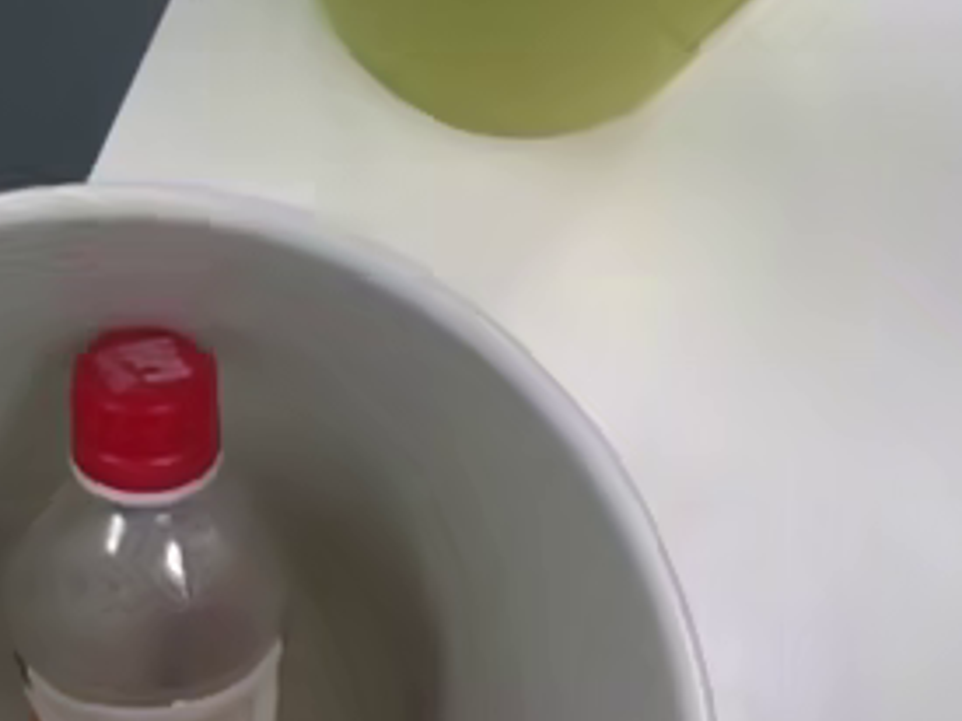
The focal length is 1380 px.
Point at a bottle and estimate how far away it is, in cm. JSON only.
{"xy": [148, 628], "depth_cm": 30.8}
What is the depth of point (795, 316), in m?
0.496
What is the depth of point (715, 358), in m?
0.491
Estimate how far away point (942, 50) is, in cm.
51.6
